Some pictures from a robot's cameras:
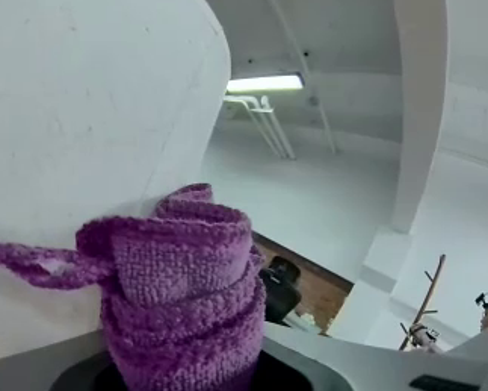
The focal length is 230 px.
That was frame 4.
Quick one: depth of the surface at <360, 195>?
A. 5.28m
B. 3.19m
B.

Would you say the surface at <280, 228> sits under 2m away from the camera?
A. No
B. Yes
A.

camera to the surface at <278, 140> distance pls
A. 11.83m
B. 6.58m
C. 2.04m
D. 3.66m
D.

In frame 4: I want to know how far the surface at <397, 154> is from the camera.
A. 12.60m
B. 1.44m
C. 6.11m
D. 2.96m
D.

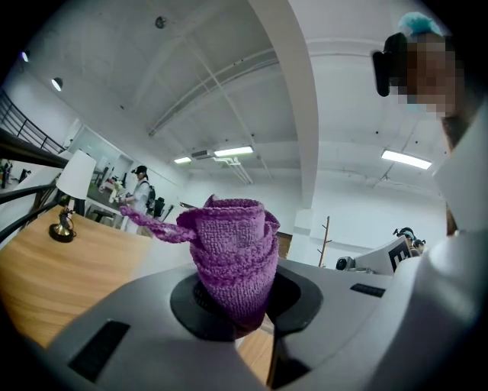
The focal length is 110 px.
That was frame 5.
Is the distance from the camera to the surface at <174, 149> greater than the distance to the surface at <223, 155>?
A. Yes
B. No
A.

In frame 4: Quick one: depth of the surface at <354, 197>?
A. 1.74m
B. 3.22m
B.

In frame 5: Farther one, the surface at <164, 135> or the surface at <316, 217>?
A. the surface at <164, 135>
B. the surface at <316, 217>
A.

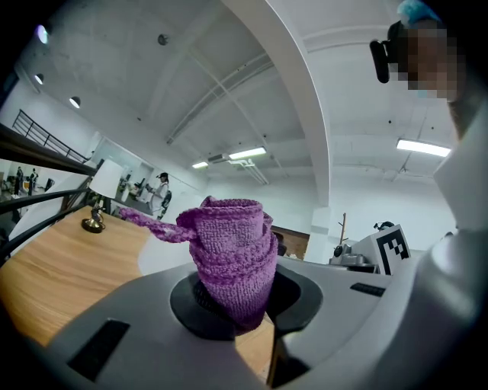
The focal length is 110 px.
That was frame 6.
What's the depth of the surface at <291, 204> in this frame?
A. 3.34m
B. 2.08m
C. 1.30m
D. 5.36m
A.

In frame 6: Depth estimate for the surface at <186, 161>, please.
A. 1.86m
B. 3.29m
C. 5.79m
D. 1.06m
C.

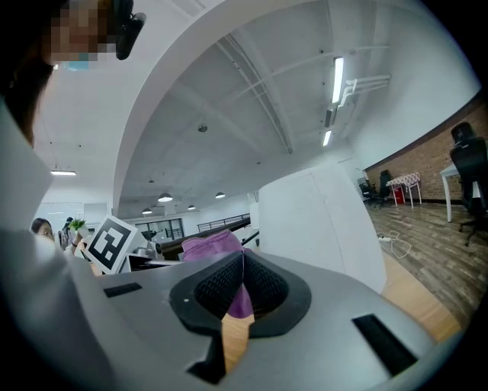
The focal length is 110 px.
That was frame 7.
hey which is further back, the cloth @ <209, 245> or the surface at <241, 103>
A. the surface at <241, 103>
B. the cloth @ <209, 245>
A.

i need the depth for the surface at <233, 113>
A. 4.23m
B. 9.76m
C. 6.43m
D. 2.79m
D.

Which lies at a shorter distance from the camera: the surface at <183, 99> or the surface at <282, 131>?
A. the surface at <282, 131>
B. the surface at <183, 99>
B.

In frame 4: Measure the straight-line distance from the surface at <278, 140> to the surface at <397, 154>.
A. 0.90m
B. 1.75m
B.

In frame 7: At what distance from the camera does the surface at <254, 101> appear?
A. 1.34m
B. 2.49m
B.

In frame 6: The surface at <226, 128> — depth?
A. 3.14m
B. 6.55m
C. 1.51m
A.

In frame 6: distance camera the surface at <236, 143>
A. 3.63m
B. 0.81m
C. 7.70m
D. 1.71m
A.

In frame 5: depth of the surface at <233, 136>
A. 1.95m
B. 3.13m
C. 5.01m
B.

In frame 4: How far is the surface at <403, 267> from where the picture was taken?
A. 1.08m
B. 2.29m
B.

